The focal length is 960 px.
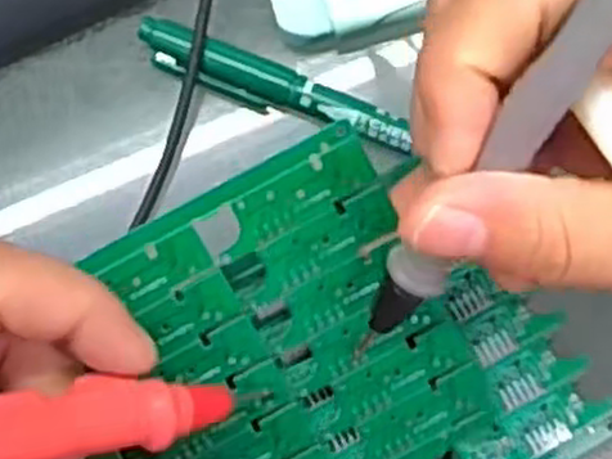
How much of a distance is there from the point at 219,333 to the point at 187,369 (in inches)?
0.46

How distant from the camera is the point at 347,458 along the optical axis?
0.241 meters

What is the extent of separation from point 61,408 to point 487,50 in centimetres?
10.5

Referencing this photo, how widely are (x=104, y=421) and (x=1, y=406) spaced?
0.074 feet

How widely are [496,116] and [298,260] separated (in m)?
0.069

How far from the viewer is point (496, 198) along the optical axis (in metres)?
0.177

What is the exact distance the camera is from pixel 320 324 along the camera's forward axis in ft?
0.766

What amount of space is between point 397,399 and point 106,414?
0.080 metres

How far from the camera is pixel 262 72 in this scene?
0.900 feet

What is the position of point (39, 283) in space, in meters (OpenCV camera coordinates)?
(-0.049, 0.010, 0.177)

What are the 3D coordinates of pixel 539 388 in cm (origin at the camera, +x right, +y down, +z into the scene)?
(6.0, 4.1, 24.6)

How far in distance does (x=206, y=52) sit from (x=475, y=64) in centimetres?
12.3

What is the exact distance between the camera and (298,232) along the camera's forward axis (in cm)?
22.7

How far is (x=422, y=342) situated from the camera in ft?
0.779

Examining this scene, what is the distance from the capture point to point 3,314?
6.73 inches

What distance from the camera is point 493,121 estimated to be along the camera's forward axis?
17.8cm

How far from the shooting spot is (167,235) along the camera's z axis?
22.5 centimetres

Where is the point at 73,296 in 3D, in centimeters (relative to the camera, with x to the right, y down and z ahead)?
(-4.4, 1.3, 18.2)
